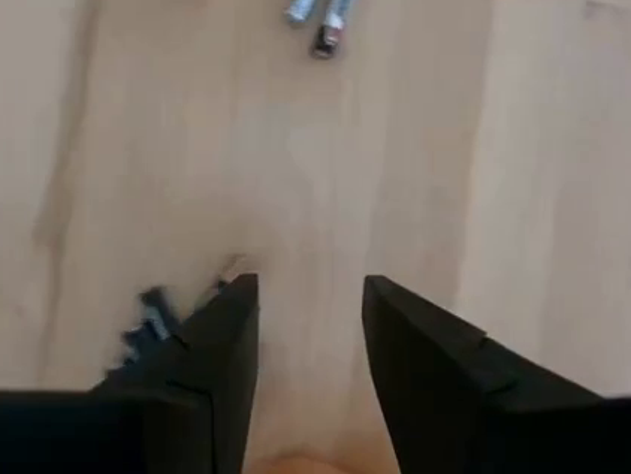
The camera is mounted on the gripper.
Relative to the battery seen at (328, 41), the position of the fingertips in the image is lower.
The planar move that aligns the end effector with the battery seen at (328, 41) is 17 millimeters right and 49 millimeters up.
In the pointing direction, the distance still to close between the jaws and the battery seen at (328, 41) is 141 millimeters.
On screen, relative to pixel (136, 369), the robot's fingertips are higher.
